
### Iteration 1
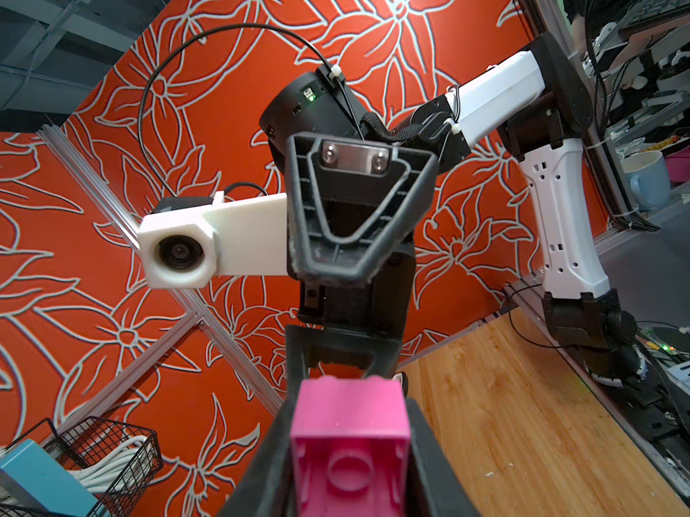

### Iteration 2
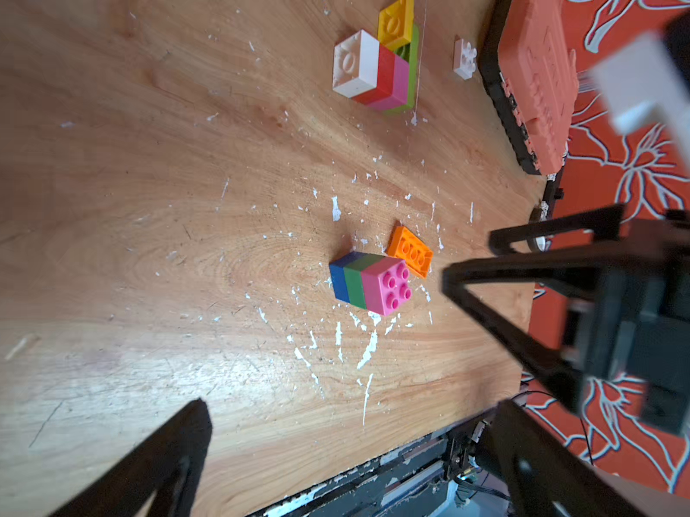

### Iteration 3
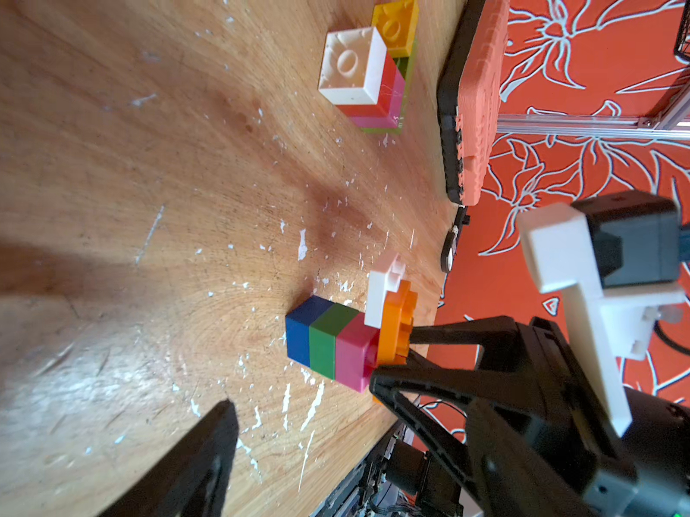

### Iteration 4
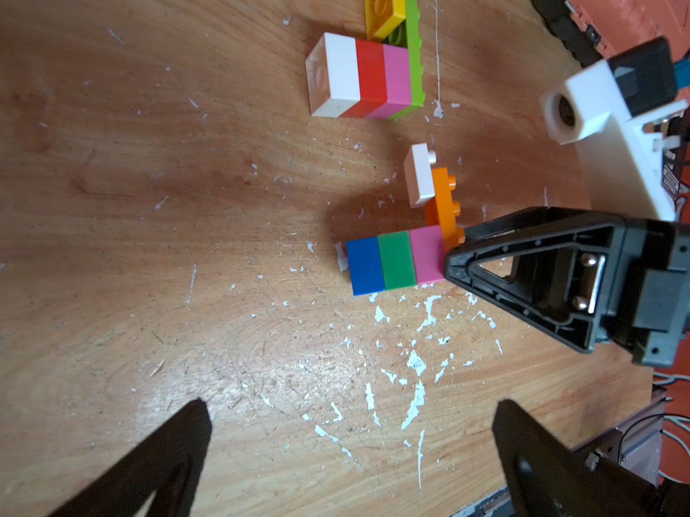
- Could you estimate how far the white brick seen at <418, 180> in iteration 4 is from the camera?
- 17.6 centimetres.
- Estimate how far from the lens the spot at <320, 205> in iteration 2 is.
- 23.3 centimetres.
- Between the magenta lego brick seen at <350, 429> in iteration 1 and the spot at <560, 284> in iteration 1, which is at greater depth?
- The spot at <560, 284> in iteration 1.
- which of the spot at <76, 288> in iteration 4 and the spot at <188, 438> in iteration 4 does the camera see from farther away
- The spot at <76, 288> in iteration 4.
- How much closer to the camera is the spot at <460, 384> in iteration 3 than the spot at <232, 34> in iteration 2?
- 3.1 centimetres.
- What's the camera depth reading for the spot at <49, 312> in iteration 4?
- 13.7 centimetres.
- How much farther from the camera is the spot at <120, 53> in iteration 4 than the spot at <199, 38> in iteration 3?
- 3.2 centimetres.
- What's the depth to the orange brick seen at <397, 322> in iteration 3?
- 15.8 centimetres.
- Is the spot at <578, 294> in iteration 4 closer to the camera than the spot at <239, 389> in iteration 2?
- Yes.
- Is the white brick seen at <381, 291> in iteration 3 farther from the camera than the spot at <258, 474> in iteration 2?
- No.
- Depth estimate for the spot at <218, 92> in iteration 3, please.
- 11.9 centimetres.
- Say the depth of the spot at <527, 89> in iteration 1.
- 31.9 centimetres.
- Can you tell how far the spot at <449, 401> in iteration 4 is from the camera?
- 26.6 centimetres.
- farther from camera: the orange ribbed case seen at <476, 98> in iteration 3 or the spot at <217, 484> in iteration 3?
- The orange ribbed case seen at <476, 98> in iteration 3.
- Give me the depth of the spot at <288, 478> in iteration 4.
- 19.9 centimetres.
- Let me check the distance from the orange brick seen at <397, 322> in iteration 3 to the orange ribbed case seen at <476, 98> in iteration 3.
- 32.5 centimetres.
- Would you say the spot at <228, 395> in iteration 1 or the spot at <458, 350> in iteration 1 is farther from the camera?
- The spot at <228, 395> in iteration 1.
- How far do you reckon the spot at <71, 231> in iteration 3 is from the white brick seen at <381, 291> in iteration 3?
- 12.4 centimetres.
